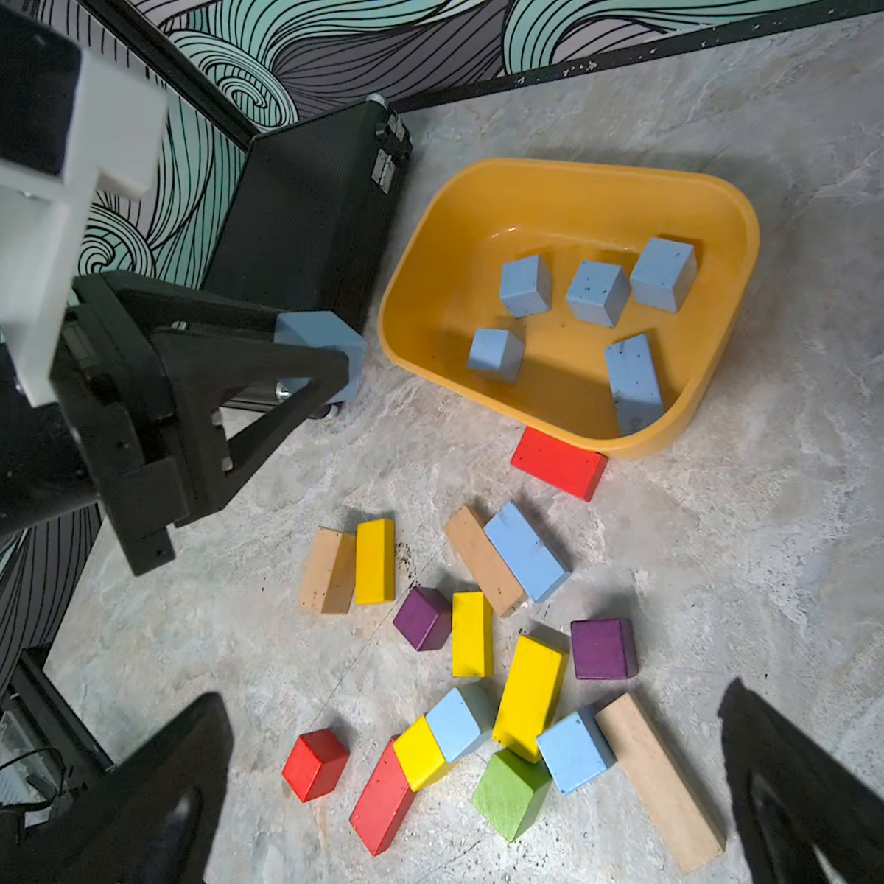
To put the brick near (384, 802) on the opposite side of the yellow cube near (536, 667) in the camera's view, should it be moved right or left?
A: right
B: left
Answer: A
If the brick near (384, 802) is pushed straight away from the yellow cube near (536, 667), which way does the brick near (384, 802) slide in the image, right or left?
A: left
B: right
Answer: A
